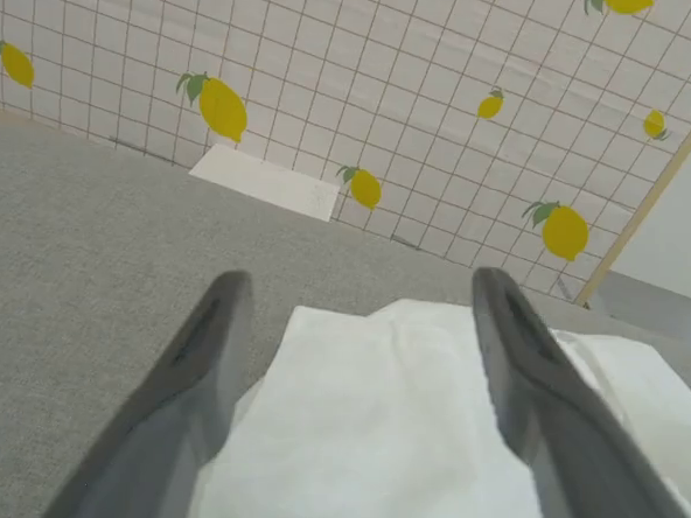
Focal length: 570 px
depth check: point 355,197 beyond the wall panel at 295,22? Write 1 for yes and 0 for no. 1
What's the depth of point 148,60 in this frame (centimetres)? 89.8 cm.
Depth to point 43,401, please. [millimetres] 239 mm.
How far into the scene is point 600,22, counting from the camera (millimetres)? 780 mm.
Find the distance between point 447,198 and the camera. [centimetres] 95.6 cm.
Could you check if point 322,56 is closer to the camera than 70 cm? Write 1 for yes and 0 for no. 0
